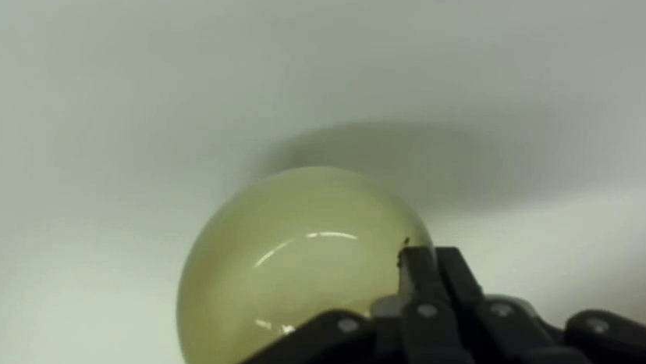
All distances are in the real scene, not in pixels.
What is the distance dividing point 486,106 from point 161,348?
159 mm

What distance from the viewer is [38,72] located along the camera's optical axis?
0.704ft

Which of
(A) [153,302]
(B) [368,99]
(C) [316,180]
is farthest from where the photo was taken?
(A) [153,302]

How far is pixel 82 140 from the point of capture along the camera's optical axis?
0.218m

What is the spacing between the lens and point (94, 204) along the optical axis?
223 millimetres

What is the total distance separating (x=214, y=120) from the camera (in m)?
0.211

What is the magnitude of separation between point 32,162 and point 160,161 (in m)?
0.052

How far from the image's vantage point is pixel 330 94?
0.669 feet

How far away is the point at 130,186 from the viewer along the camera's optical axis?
220 millimetres

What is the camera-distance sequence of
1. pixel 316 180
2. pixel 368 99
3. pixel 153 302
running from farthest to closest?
pixel 153 302, pixel 368 99, pixel 316 180

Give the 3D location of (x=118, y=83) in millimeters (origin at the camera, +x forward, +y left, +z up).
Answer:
(212, 75, 36)

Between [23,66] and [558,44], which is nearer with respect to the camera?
[558,44]

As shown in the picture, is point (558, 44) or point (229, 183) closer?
point (558, 44)

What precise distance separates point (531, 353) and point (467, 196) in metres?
0.108

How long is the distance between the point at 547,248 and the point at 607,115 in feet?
0.164

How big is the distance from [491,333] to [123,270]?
0.159 metres

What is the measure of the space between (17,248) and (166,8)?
0.375ft

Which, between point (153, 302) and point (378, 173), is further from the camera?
point (153, 302)

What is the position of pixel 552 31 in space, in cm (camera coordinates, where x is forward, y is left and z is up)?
(19.2, -7.6, 4.9)

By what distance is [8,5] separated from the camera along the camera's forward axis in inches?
8.30

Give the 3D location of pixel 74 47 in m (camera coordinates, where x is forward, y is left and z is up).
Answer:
(0.211, 0.090, 0.049)

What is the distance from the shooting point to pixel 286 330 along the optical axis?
0.544ft

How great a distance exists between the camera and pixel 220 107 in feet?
0.687
